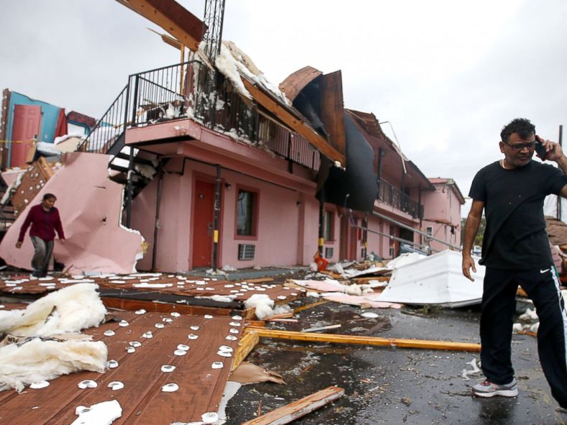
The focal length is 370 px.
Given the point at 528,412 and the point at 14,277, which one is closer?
the point at 528,412

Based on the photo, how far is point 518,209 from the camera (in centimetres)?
233

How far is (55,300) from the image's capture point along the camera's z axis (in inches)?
134

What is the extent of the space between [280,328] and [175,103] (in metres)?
6.65

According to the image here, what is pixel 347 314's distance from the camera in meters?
5.38

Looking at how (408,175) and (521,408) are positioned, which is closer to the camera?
(521,408)

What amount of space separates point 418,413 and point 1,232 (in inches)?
382

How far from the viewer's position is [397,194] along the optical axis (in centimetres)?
2245

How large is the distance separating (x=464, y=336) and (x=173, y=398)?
3522 millimetres

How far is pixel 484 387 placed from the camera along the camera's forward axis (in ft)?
8.01

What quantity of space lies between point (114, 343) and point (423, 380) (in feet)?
7.83

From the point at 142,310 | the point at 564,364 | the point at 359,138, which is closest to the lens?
the point at 564,364

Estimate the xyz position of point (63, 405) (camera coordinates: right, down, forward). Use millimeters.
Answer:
(-1045, 920, 1731)

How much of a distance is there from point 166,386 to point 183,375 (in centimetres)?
20

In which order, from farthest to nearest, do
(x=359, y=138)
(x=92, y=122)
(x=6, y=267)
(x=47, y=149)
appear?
(x=92, y=122) → (x=47, y=149) → (x=359, y=138) → (x=6, y=267)

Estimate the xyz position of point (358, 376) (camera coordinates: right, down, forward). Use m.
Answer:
(0.57, 1.24, 2.77)

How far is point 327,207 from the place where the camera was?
51.5 ft

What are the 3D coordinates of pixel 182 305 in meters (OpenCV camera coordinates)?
(-1.20, 1.11, 4.37)

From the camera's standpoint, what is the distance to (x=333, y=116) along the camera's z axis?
443 inches

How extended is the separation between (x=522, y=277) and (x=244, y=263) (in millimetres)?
9382

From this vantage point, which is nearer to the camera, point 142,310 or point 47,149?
point 142,310

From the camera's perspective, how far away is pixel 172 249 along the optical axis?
348 inches

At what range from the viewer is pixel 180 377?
2232mm
